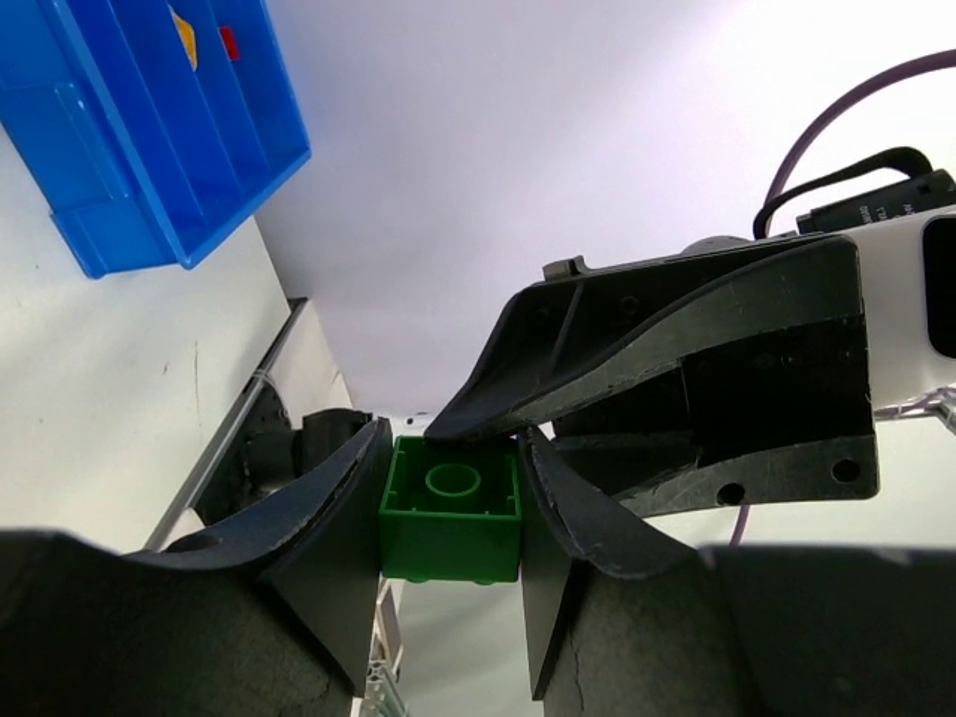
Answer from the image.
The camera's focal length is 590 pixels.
Please say distance from gripper finger tip until the small green plastic brick located at (450, 514). The gap is 1.3 inches.
